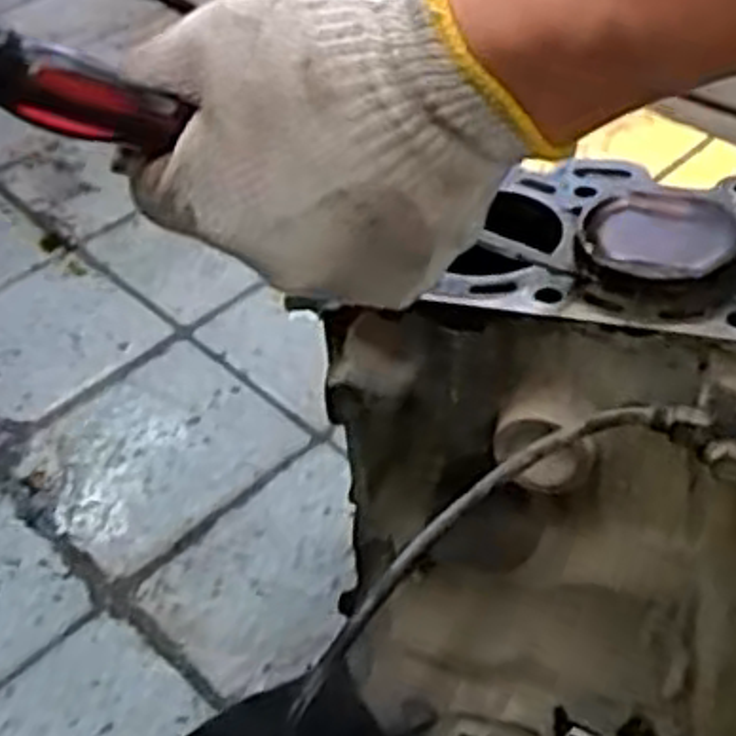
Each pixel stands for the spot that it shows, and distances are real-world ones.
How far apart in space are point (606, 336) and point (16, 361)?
53.1 centimetres

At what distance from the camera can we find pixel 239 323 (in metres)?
0.824

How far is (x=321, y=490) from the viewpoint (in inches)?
27.69

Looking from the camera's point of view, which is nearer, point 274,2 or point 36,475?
point 274,2

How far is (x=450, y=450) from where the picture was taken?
49.0cm

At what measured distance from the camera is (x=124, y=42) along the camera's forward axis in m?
1.220

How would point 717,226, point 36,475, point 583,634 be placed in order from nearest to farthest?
point 717,226 < point 583,634 < point 36,475

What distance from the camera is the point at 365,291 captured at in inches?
13.89

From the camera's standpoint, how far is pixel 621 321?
1.377 ft

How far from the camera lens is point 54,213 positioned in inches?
37.57

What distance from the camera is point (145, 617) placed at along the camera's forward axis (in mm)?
660

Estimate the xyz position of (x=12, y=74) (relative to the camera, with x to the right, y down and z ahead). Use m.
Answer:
(-0.099, -0.083, 0.308)

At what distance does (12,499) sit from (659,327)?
469 mm

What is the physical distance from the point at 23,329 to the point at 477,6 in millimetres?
625

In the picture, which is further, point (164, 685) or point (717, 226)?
point (164, 685)

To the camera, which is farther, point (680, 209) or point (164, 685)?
point (164, 685)

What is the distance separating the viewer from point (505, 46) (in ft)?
0.940

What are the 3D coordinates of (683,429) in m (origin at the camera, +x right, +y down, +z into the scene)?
(0.117, 0.022, 0.405)

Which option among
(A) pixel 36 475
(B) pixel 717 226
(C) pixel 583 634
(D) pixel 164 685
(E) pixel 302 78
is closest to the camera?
(E) pixel 302 78

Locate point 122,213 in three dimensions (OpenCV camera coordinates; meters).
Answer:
(-0.207, -0.133, 0.942)

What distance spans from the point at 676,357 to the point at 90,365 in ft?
1.676

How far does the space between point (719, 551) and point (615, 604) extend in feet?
0.168

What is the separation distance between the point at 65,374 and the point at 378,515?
37.6cm
